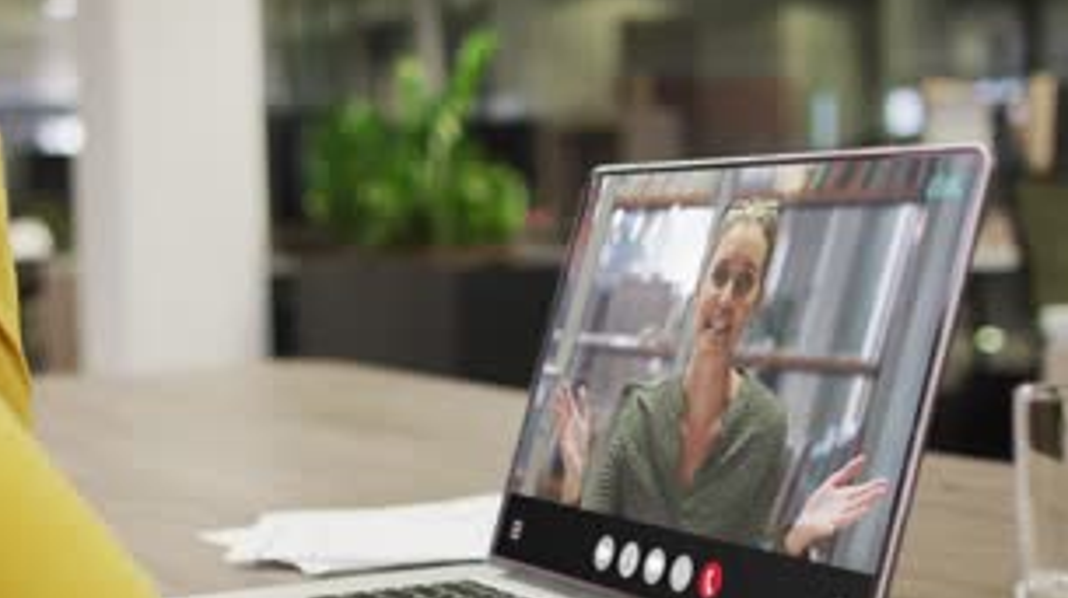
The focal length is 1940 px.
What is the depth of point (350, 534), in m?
1.248
